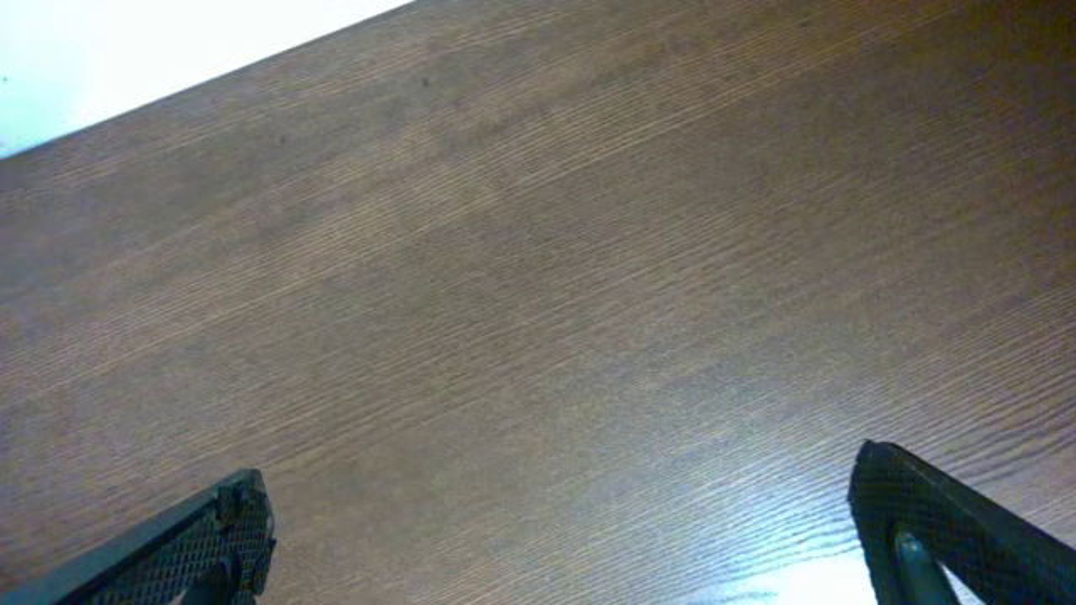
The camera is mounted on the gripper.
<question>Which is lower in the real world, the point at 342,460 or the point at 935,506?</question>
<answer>The point at 342,460.</answer>
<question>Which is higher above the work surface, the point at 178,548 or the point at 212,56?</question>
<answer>The point at 178,548.</answer>
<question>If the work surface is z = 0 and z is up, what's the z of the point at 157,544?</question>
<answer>25.0 centimeters.</answer>
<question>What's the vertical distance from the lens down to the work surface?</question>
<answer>32.4 centimeters.</answer>
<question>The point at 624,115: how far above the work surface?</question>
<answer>0.0 centimeters.</answer>
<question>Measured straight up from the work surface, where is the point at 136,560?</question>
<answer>25.4 centimeters.</answer>
